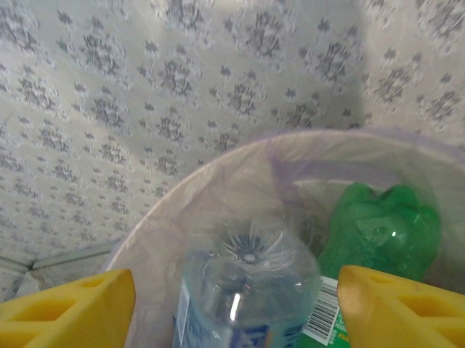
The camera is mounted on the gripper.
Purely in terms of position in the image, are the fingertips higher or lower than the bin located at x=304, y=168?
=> Lower
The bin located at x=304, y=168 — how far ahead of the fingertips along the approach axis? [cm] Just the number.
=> 13.2
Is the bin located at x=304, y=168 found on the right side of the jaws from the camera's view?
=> Yes
